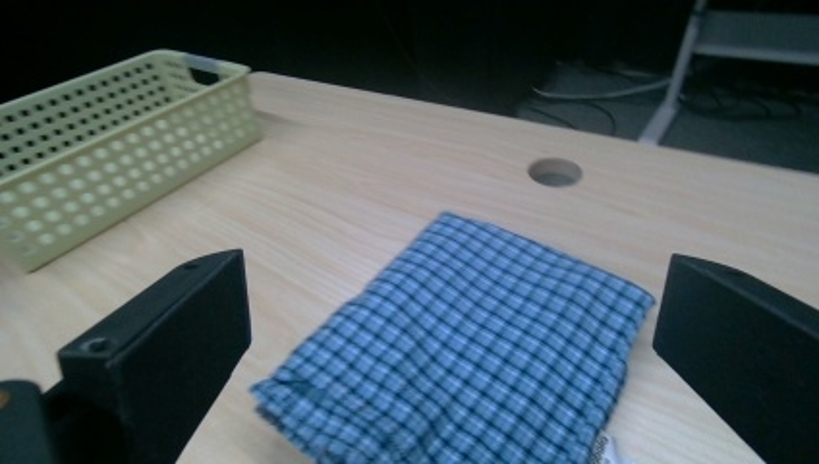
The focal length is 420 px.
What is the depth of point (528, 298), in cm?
25.7
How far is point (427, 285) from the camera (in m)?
0.260
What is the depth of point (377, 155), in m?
0.458
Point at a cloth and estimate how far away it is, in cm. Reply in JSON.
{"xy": [464, 352], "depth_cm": 23.6}
